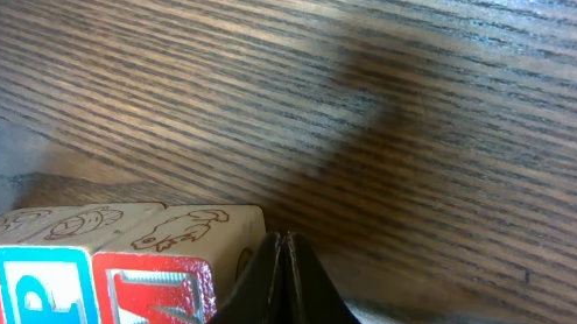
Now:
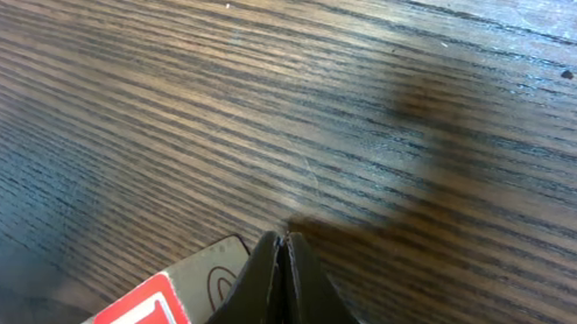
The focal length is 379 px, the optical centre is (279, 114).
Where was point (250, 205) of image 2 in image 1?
[280, 26]
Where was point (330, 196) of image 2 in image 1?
[378, 1]
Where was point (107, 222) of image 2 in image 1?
[105, 73]
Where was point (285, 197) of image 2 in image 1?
[323, 10]
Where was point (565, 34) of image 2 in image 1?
out of view
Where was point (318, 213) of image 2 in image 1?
[364, 23]
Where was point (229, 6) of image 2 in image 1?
out of view
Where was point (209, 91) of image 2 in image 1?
out of view
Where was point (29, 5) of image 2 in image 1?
out of view
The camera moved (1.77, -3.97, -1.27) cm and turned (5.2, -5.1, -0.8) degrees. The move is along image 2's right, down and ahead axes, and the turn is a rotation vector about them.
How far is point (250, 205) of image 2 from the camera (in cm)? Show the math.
Match in image 1: (280, 26)
Lens distortion: small
With the camera's turn undone = (280, 26) rotated by (-5.2, 5.1, 0.8) degrees = (315, 62)
Disparity in y = 62 - 205 = -143 px
Pixels from centre = 62 - 114 = -52 px
Depth = (focal length * move down - pixels from centre * move ahead) / disparity = (379 * (-3.97) - (-52) * (-1.27)) / (-143) = (-1504.63 - 66.04) / (-143) = -1570.67 / (-143) = 11.0 cm
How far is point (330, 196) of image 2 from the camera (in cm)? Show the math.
Match in image 1: (378, 1)
Lens distortion: small
With the camera's turn undone = (378, 1) rotated by (-5.2, 5.1, 0.8) degrees = (414, 37)
Disparity in y = 37 - 196 = -159 px
Pixels from centre = 37 - 114 = -77 px
Depth = (focal length * move down - pixels from centre * move ahead) / disparity = (379 * (-3.97) - (-77) * (-1.27)) / (-159) = (-1504.63 - 97.79) / (-159) = -1602.42 / (-159) = 10.1 cm
